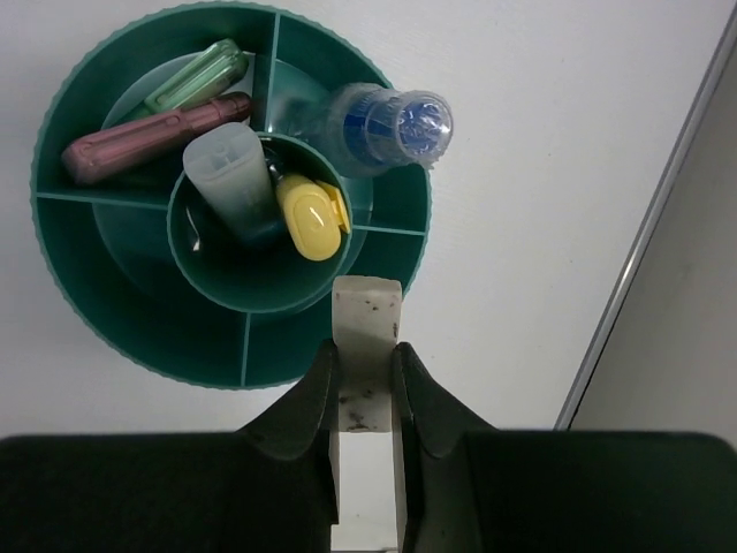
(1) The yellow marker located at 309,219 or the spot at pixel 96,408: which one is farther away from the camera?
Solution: the spot at pixel 96,408
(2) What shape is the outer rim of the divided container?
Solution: Round, with a scalloped edge
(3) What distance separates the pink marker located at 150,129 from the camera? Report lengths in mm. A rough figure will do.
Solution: 181mm
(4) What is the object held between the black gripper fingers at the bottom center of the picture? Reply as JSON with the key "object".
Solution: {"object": "whitish block with dark specks"}
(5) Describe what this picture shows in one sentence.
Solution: A gripper holds a whitish, dark-speckled block above a pale surface, next to a round green divided organizer holding several small colorful items.
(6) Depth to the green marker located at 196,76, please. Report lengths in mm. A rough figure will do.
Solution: 191mm
